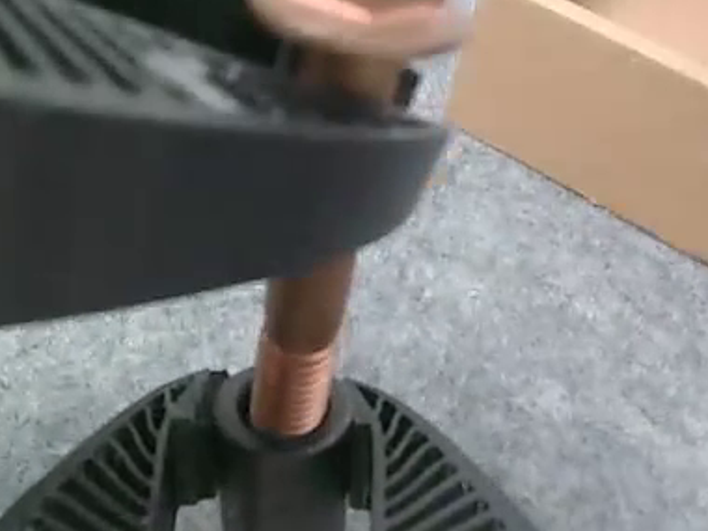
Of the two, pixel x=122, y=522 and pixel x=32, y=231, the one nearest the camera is pixel x=32, y=231.
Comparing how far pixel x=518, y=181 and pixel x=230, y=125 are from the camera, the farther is pixel x=518, y=181.
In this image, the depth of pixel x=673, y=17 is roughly 0.391 m.
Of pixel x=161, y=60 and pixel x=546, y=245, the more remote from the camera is pixel x=546, y=245.
